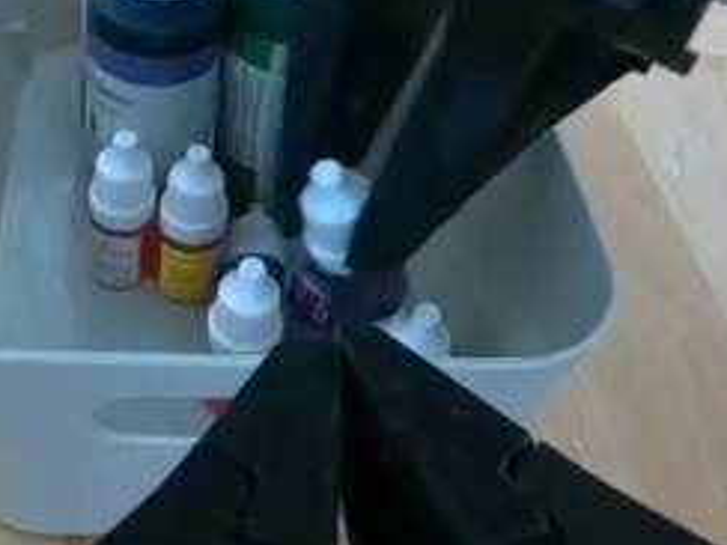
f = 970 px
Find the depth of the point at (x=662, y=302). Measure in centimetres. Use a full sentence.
The point at (x=662, y=302) sits 30.0 centimetres from the camera.
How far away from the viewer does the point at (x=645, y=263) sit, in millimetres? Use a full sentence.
The point at (x=645, y=263) is at a depth of 310 millimetres.
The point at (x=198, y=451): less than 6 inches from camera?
yes
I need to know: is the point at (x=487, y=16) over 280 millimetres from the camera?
no
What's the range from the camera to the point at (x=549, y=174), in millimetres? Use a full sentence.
The camera sees the point at (x=549, y=174) at a depth of 221 millimetres.
